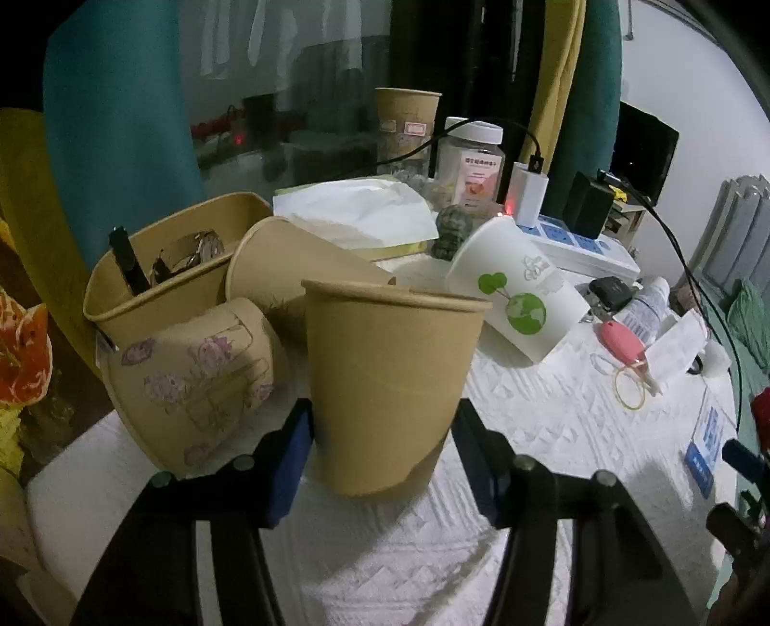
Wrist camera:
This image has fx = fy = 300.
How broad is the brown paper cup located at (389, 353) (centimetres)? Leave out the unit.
5.4
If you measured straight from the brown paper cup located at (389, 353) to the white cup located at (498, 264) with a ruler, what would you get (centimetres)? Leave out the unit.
11.8
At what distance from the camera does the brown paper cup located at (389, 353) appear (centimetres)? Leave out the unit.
8.5
